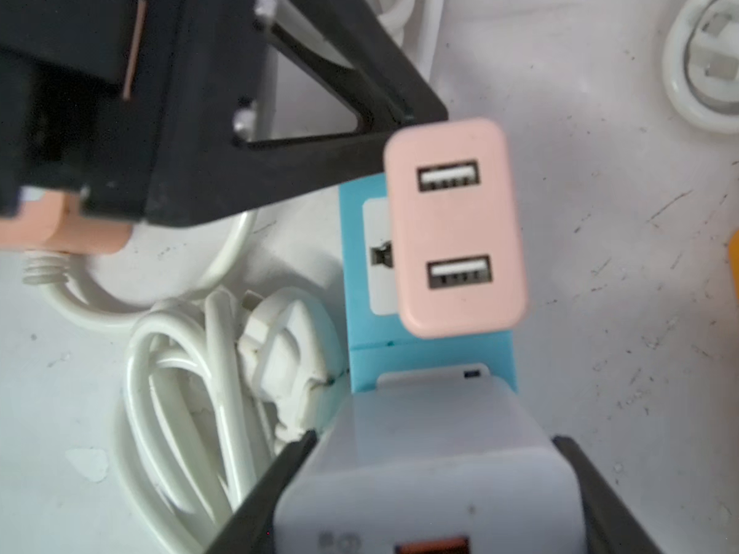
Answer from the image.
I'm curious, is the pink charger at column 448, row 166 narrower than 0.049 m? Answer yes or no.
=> yes
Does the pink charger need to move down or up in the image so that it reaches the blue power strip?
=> down
